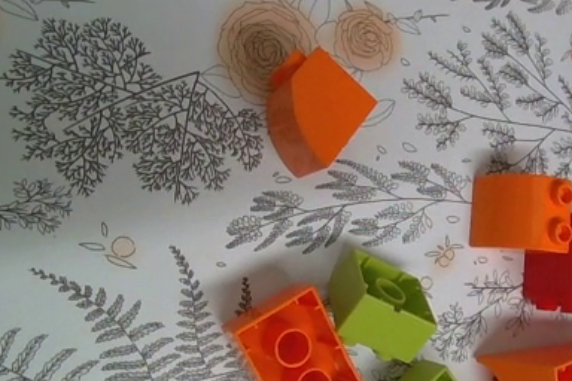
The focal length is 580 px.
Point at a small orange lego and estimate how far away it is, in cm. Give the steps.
Location: (519, 210)
Edge pixels: (473, 209), (569, 215)
Apparent span = √((569 − 473)² + (215 − 209)²) = 96 px
Actual span ≈ 4.1 cm
Distance = focal length × actual span / apparent span = 580 × 4.1 / 96 = 24.8 cm
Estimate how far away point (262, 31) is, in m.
0.22
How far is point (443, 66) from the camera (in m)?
0.26
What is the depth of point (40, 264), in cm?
18.6
